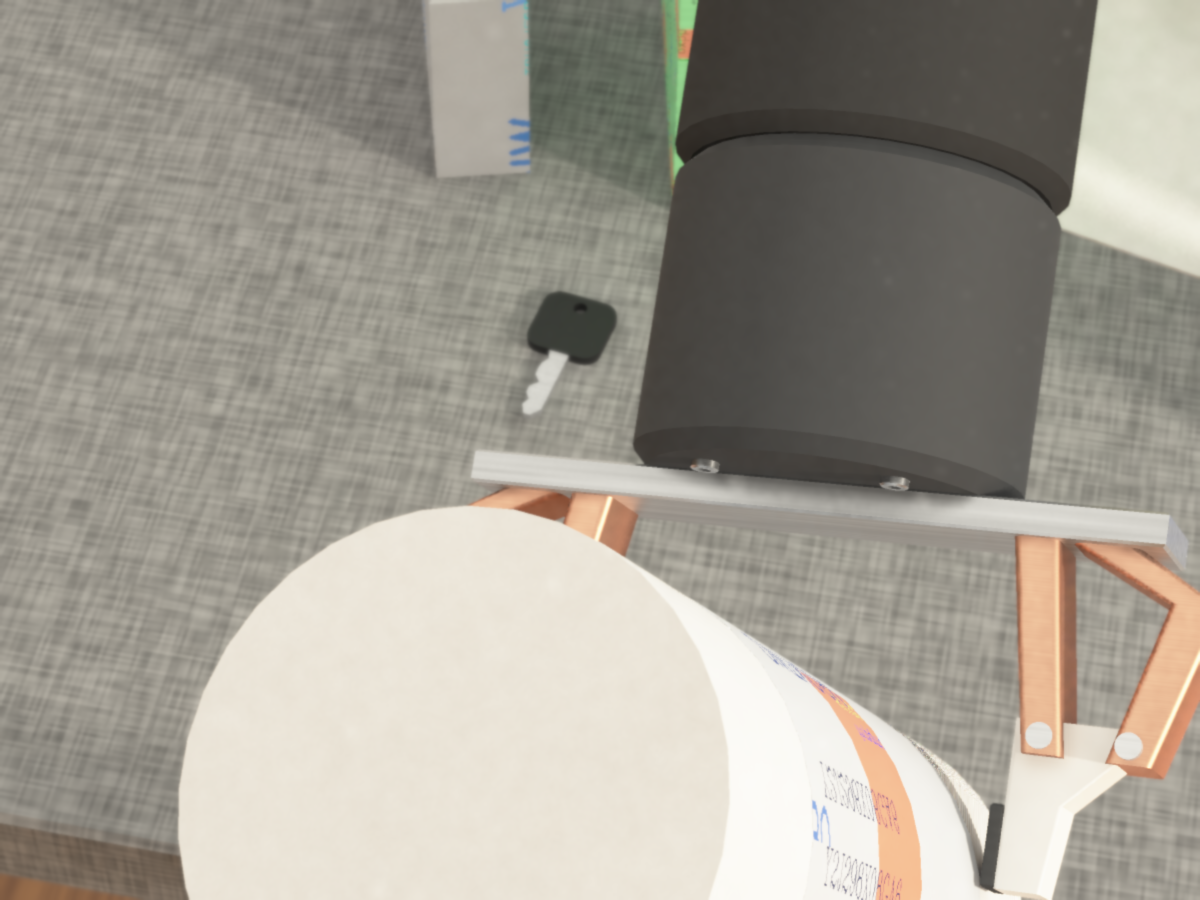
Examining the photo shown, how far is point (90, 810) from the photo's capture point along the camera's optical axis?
0.795 metres

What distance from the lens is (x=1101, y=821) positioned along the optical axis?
2.610 ft

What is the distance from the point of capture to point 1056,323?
0.903 meters

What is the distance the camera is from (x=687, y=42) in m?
0.876

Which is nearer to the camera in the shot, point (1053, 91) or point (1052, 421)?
point (1053, 91)

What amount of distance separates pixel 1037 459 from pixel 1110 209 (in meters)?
0.099

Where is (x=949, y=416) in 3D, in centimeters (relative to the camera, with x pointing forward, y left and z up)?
(53.0, -5.9, 0.6)

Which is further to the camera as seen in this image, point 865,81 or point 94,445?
point 94,445

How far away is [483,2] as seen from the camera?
2.901 ft

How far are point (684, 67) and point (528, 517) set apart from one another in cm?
48.8

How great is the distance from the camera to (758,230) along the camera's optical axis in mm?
537

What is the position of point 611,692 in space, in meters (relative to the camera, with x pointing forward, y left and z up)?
(0.402, -0.001, -0.031)

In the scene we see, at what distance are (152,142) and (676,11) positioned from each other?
0.169m

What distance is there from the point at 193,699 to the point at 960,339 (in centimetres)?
34.0

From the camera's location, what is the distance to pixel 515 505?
0.568 m

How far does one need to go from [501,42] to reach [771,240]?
37.5cm

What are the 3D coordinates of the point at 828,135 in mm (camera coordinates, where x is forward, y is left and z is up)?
(538, -39, 54)

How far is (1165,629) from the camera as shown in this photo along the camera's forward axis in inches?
20.69

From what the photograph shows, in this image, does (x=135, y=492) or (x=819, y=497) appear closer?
(x=819, y=497)

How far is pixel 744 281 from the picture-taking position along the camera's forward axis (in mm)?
536

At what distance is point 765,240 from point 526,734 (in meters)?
0.154
